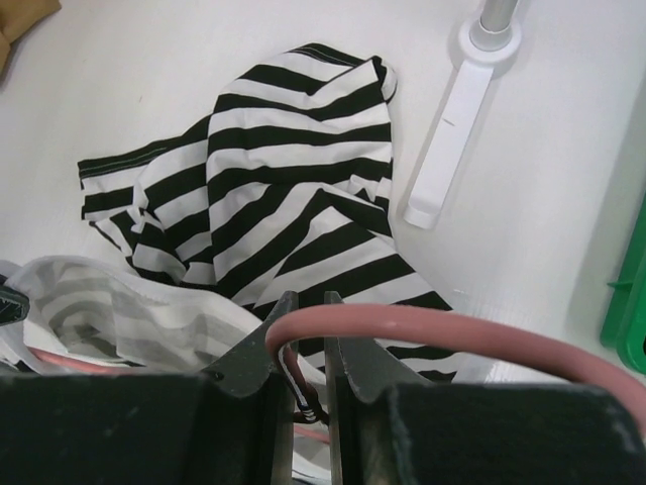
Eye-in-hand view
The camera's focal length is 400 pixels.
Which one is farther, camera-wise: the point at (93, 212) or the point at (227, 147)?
point at (93, 212)
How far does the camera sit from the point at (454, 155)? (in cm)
34.8
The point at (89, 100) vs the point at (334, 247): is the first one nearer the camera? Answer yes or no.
no
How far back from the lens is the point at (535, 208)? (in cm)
34.9
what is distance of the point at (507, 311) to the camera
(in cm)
33.8
